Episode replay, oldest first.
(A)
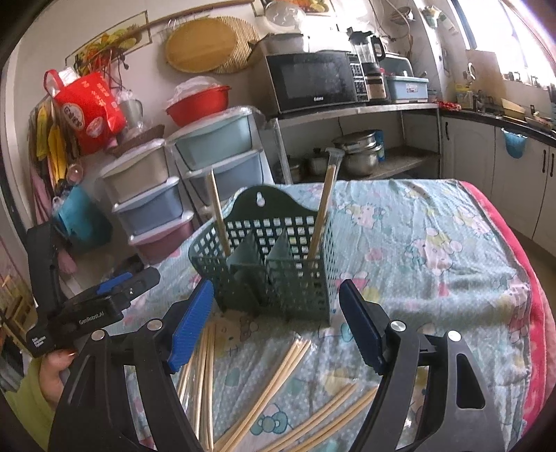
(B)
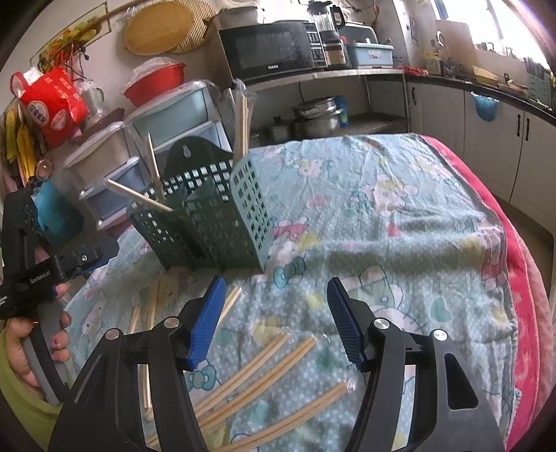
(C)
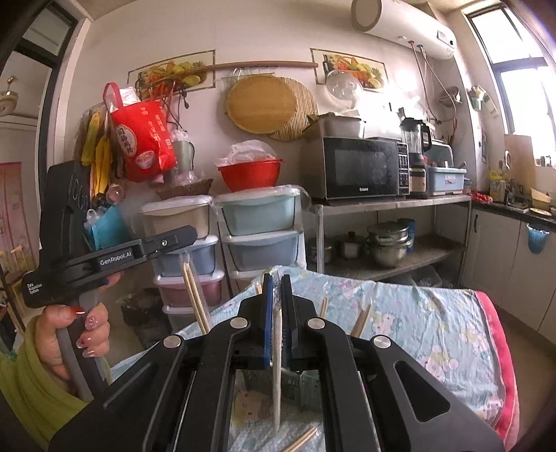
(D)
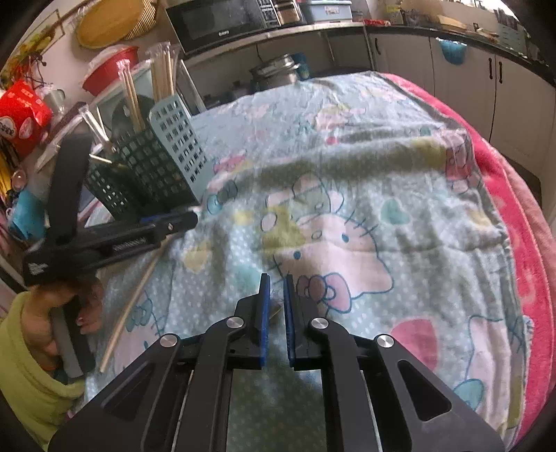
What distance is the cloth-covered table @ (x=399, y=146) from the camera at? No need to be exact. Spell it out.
seventeen centimetres

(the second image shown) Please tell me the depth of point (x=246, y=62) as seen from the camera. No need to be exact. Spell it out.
sixty-three centimetres

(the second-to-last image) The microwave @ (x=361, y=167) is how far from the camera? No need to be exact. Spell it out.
eighty-two centimetres

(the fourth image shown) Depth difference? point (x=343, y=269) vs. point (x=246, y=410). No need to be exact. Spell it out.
four centimetres

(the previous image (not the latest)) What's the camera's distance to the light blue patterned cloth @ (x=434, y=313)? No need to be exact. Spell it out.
forty centimetres

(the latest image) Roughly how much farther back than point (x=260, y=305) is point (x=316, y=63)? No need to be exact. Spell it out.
one hundred eight centimetres

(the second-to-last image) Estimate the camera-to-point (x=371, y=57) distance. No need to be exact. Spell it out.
one hundred three centimetres

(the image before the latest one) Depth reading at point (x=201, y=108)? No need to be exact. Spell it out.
ninety-eight centimetres

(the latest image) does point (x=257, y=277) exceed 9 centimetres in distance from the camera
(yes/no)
yes

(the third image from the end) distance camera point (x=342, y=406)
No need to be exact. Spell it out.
eleven centimetres

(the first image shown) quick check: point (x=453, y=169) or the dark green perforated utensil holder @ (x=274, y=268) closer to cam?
the dark green perforated utensil holder @ (x=274, y=268)

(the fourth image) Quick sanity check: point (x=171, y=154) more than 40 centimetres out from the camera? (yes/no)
no

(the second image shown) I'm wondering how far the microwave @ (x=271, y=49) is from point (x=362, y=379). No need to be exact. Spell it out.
ninety-nine centimetres

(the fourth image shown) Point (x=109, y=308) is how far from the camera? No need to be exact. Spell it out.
seventeen centimetres

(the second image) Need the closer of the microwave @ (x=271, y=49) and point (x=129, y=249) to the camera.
point (x=129, y=249)

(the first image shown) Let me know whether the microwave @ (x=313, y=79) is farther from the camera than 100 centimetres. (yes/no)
no

